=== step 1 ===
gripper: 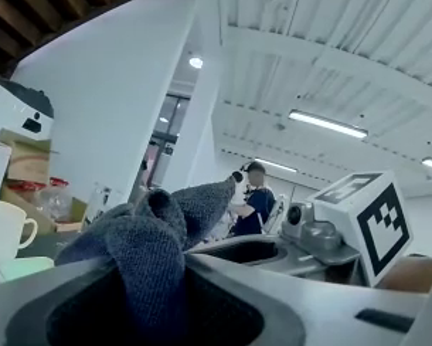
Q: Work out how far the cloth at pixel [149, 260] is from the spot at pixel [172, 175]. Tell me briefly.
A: About 6.8 feet, straight-line.
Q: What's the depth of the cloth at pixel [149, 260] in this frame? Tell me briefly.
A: I'd estimate 0.3 feet.
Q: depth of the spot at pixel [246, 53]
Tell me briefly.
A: About 8.0 feet from the camera.
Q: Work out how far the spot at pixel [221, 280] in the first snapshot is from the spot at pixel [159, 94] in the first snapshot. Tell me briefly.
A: Roughly 4.8 feet.
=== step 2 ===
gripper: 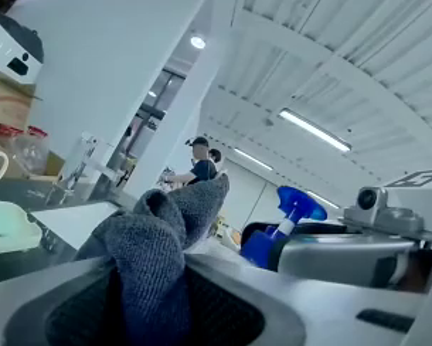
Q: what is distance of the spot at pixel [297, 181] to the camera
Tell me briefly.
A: Its depth is about 16.1 feet.
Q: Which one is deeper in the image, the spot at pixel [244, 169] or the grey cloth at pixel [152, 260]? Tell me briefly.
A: The spot at pixel [244, 169] is the farther one.
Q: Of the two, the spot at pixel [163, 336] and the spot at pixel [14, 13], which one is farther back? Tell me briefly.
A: The spot at pixel [14, 13] is more distant.
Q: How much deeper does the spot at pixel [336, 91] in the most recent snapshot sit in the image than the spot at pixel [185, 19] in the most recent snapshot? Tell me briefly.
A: Roughly 4.2 feet farther from the camera.
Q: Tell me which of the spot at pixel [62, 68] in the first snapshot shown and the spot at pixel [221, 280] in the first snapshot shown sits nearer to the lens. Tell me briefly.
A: The spot at pixel [221, 280] in the first snapshot shown.
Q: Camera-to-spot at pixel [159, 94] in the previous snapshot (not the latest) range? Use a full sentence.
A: The camera is 4.5 feet from the spot at pixel [159, 94] in the previous snapshot (not the latest).
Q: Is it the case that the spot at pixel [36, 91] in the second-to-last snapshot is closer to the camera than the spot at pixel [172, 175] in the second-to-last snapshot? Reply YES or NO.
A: YES
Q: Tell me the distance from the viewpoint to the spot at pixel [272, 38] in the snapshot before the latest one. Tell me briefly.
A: Its depth is about 6.6 feet.
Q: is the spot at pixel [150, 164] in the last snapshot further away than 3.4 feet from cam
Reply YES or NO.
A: YES
